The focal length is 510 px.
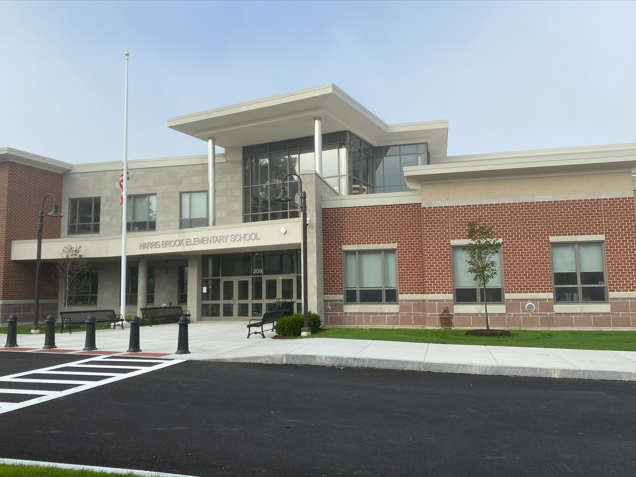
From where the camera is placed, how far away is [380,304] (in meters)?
19.5

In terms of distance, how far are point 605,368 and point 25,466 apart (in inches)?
405

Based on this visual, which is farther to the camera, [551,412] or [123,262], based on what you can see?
[123,262]

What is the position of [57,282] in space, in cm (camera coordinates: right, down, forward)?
(-1508, 256, 2933)

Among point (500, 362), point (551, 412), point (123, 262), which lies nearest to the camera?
point (551, 412)

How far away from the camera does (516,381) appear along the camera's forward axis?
9930 millimetres

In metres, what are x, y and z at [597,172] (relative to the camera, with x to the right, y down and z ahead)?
(9.78, -2.32, 17.72)

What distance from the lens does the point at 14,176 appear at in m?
27.3

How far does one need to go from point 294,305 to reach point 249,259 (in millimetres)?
3674

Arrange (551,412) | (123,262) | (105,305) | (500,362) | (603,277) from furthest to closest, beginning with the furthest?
(105,305), (123,262), (603,277), (500,362), (551,412)

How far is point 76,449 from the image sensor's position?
228 inches

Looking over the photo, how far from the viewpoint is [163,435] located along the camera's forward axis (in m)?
6.30

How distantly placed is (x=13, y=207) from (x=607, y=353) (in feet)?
92.4

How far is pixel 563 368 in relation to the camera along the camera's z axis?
10.4m

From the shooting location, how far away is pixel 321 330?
1798cm

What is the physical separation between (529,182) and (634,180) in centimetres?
365

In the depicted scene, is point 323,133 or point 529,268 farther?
point 323,133

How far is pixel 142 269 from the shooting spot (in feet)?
89.0

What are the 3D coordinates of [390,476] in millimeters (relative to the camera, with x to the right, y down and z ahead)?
(716, 2350, 5008)

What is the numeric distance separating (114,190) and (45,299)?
23.6ft

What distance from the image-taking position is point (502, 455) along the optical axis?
18.4ft

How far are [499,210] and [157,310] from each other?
53.9ft

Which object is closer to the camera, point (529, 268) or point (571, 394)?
point (571, 394)
